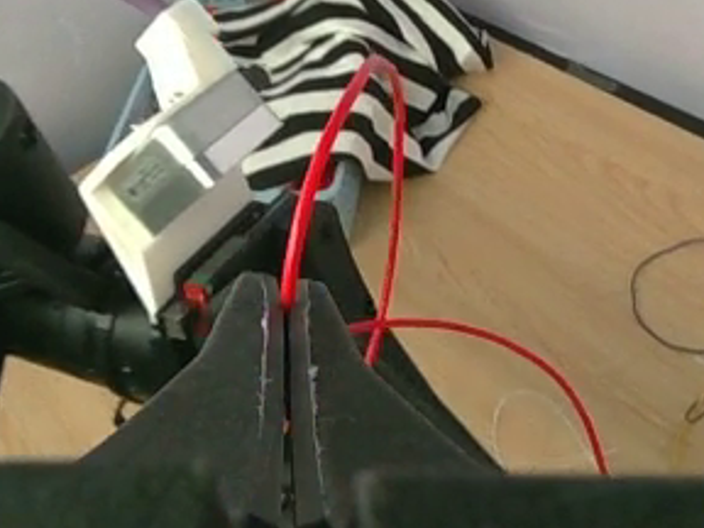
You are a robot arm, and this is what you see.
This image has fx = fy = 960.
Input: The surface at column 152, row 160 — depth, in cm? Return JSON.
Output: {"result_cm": 28.2}
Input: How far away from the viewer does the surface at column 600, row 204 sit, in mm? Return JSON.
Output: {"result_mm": 776}
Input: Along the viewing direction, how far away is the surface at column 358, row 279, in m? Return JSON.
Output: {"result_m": 0.360}
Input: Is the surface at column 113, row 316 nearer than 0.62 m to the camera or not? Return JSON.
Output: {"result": true}
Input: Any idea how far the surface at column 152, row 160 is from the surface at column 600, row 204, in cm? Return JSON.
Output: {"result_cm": 55.7}
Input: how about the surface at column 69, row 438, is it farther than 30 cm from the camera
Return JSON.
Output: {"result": true}
